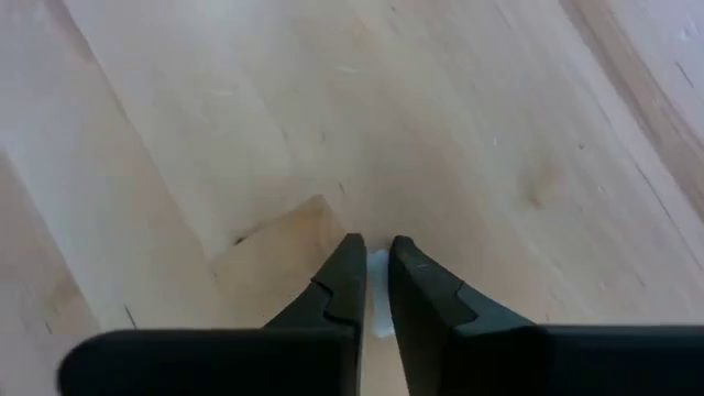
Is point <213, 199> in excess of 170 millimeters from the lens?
no
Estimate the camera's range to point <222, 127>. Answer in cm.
Close to 9.4 centimeters.
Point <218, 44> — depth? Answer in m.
Estimated at 0.093 meters.
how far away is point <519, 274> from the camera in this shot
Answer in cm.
It's roughly 8.8 centimeters from the lens.
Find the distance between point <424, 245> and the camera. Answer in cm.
9.0 centimeters, roughly.
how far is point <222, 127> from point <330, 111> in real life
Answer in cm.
Straight line: 2.9 centimeters.
